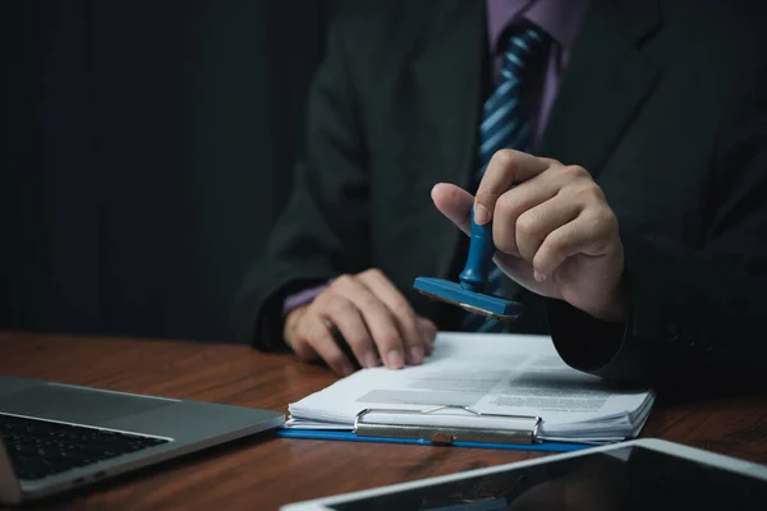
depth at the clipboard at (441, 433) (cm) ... 84.4
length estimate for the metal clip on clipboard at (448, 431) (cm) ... 10.5
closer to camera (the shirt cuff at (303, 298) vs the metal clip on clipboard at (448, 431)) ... metal clip on clipboard
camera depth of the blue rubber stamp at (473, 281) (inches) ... 36.6
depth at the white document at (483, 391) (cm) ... 92.3
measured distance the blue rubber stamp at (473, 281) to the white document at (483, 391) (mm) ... 70
